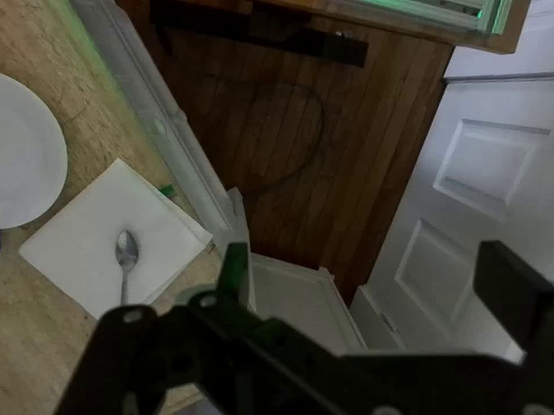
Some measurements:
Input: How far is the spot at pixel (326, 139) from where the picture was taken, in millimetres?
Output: 1511 millimetres
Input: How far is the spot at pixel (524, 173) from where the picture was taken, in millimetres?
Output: 1009 millimetres
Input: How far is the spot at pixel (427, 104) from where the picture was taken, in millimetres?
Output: 1511 millimetres
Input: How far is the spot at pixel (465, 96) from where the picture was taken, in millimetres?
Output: 1357 millimetres
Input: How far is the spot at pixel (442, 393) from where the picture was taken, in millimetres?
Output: 84 millimetres
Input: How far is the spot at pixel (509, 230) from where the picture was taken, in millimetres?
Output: 1005 millimetres
